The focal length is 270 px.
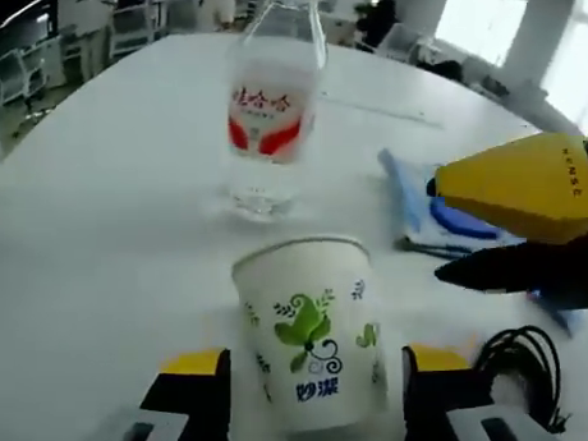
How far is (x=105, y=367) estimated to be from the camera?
0.379 feet

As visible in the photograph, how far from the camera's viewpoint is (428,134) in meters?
0.391

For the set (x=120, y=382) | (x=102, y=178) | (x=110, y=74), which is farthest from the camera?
(x=110, y=74)

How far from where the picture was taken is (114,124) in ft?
0.945

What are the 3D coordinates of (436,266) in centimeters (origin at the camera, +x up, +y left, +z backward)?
(-3.8, -12.1, -20.5)

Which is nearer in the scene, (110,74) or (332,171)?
(332,171)

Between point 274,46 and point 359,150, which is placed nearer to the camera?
point 274,46

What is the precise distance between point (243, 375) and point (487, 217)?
14.0 cm

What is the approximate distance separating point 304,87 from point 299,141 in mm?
34

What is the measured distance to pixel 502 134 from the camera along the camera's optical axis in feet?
1.807

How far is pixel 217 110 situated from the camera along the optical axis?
1.080 ft

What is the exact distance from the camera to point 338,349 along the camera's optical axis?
9.5 centimetres

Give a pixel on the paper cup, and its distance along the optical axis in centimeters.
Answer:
[309, 326], 10.0 centimeters

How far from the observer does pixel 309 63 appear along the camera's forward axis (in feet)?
0.416

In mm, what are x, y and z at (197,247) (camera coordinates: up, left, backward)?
(-19, 69, -186)

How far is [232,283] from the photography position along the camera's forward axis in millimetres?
171

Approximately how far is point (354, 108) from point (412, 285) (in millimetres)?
312

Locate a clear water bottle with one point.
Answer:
(270, 93)

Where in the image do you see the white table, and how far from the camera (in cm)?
[91, 242], 17.1 cm

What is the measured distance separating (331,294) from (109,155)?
0.280 meters
